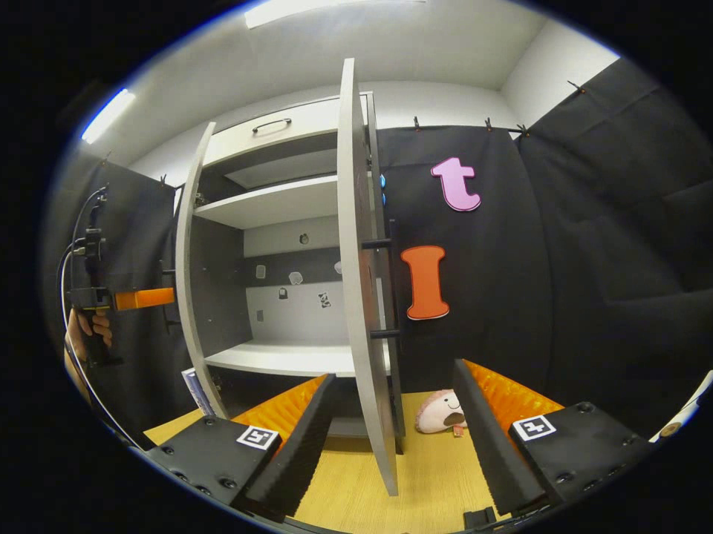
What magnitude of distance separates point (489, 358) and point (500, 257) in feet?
1.101

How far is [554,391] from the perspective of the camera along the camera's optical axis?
45.8 centimetres

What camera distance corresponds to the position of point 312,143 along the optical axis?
411 millimetres

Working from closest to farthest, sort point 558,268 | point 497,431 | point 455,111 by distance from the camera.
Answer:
point 497,431 → point 558,268 → point 455,111

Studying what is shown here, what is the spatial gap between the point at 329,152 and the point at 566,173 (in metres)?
0.652

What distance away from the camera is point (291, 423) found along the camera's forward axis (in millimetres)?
81

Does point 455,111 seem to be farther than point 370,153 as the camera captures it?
Yes

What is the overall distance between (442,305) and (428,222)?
0.860 ft

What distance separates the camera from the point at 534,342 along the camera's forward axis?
0.528 m

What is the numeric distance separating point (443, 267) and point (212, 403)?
2.258ft

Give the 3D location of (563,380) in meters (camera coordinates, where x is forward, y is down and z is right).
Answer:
(0.435, 0.401, 0.615)

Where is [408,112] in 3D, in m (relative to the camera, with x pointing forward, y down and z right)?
(0.913, -0.864, 0.217)

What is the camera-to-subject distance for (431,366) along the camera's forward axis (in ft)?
1.956

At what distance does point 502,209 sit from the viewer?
0.580m

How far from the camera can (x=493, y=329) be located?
56.4 centimetres

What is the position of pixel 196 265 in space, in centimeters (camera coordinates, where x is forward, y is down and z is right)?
(42.7, -0.7, -34.6)

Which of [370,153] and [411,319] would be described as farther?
[411,319]

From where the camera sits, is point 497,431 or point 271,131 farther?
point 271,131

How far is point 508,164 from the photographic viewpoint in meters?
0.579

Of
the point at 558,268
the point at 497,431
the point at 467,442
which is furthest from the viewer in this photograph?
the point at 558,268

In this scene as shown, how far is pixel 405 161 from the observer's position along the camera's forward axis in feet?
2.160

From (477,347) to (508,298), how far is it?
0.595 feet

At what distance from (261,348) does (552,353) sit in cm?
82.7
